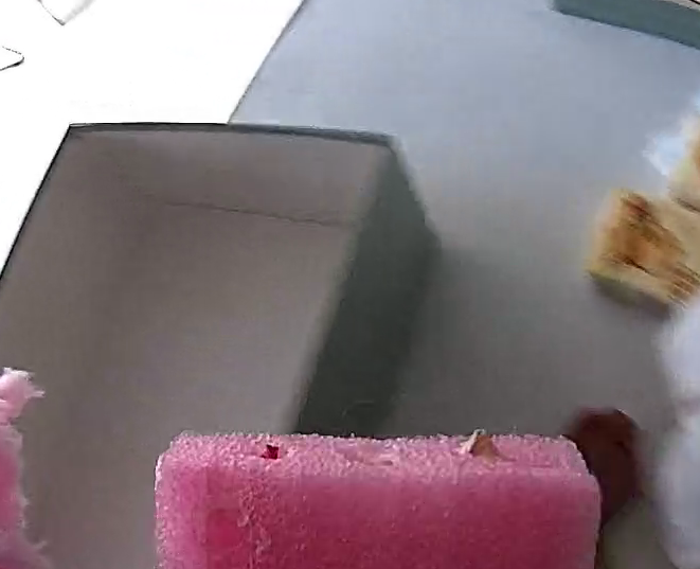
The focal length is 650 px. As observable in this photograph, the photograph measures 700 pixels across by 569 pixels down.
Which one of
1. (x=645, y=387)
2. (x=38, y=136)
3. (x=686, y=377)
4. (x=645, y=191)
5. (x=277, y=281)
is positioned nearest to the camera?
(x=686, y=377)

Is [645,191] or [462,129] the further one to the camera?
[462,129]

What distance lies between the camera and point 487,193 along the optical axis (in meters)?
0.37

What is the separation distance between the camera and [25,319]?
1.087 ft

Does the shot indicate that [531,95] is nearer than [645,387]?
No

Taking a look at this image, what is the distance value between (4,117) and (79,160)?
1.52 m

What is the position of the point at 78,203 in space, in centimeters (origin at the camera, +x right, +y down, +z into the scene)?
(-15.5, -5.1, 35.3)

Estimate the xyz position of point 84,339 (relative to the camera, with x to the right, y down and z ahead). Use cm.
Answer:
(-16.1, 2.8, 37.2)

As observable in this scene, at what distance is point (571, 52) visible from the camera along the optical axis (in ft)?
1.28

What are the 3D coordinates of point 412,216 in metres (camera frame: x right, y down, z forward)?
(0.030, -0.034, 0.319)

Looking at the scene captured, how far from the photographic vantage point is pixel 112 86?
1.44 meters

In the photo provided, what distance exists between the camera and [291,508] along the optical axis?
0.09 meters

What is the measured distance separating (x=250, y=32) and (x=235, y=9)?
4.41 inches

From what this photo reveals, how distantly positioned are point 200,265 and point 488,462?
13.05 inches

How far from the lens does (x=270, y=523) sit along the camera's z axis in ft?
0.31

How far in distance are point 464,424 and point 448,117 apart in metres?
0.19

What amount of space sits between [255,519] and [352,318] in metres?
0.18

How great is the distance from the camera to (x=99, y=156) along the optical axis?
356mm

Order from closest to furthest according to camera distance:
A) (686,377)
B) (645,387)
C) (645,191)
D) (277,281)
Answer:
(686,377) → (645,387) → (645,191) → (277,281)

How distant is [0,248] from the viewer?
4.478ft

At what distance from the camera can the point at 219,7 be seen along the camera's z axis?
1.42 m

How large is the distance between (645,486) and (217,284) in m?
0.27

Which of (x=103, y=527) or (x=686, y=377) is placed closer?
(x=686, y=377)
